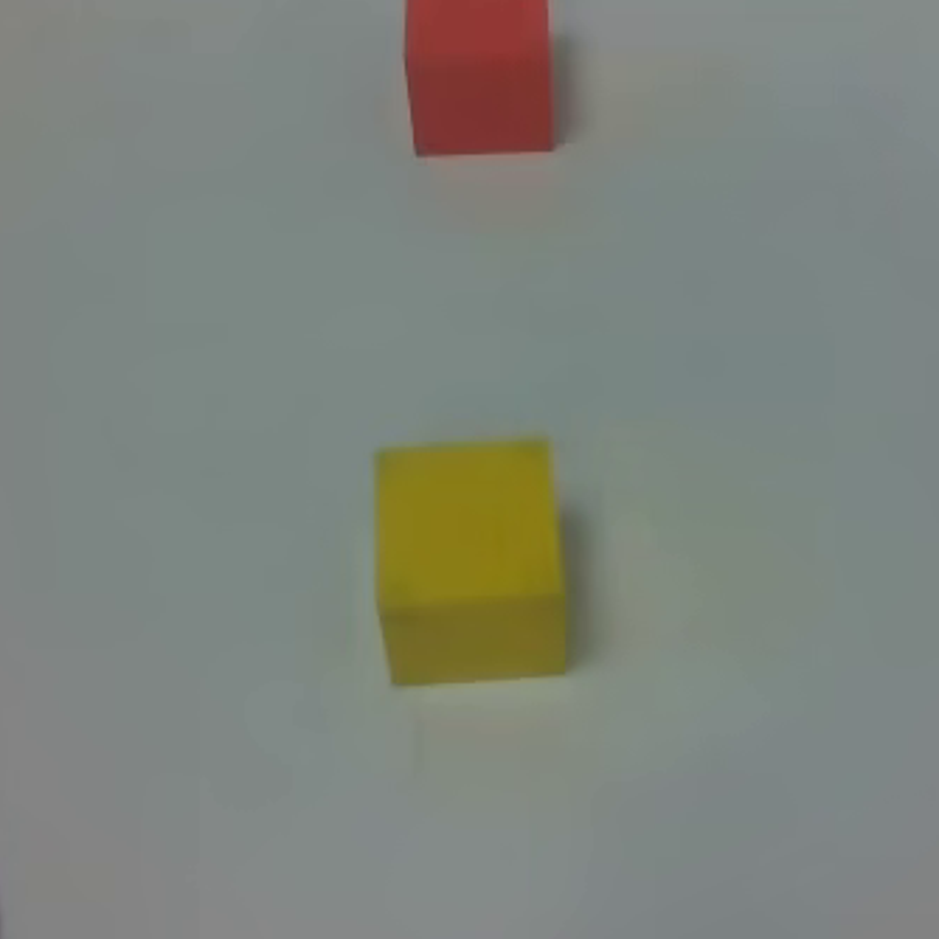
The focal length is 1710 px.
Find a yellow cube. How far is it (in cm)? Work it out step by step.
Position in the image: (470, 600)
Opposite edges: (461, 446), (477, 679)
Size in pixels = √((477 - 461)² + (679 - 446)²) = 234 px
Actual size ≈ 5.3 cm
Depth = focal length × actual size / size in pixels = 1710 × 5.3 / 234 = 38.7 cm
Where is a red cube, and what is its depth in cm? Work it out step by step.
Position in the image: (479, 9)
Opposite edges: (405, 57), (549, 52)
Size in pixels = √((549 - 405)² + (57 - 52)²) = 144 px
Actual size ≈ 3.9 cm
Depth = focal length × actual size / size in pixels = 1710 × 3.9 / 144 = 46.3 cm
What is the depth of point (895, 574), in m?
0.407
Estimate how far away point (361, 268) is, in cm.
47.6
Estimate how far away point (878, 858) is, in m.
0.364
